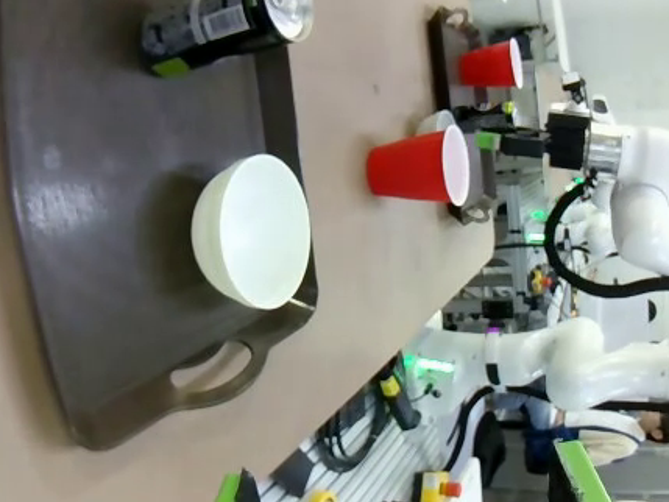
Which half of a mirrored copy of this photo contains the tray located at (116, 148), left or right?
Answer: Right
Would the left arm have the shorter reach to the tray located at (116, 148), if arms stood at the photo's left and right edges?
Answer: Yes
